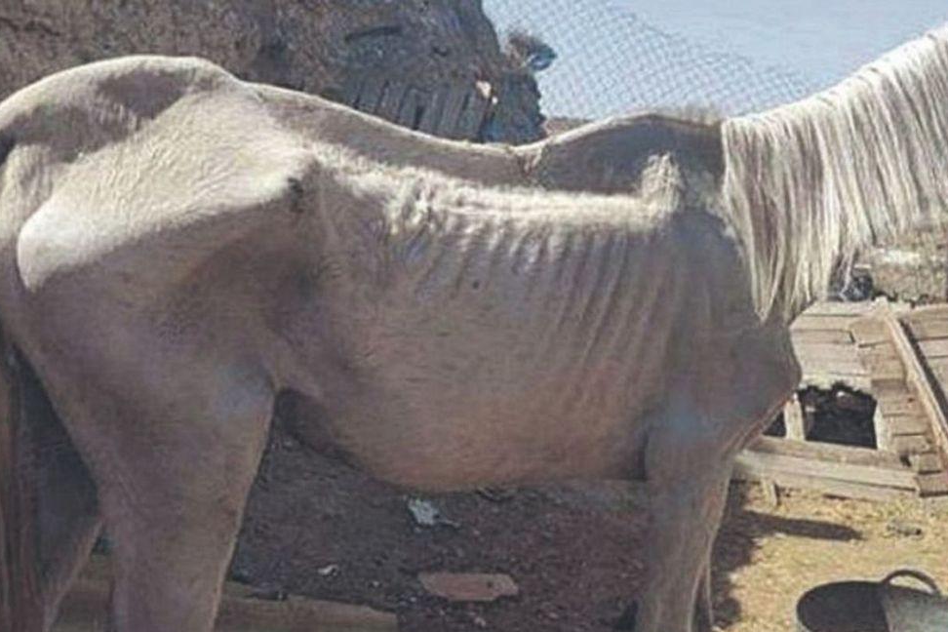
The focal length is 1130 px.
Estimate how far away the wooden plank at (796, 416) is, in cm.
693.8
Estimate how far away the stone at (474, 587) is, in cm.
403.9
